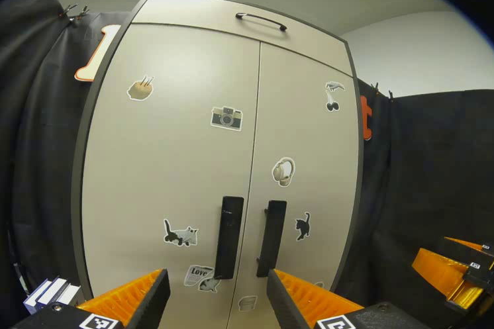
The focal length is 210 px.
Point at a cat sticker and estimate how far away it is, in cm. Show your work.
Location: (182, 237)
Opposite edges: (165, 230), (196, 240)
Span in pixels = sqrt((196 - 165)**2 + (240 - 230)**2) = 33 px
Physical span ~ 4.5 cm
Distance = focal length * physical span / span in pixels = 210 * 4.5 / 33 = 28.6 cm
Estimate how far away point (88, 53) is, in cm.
49.0
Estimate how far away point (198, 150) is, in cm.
28.0
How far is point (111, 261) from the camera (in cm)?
25.9
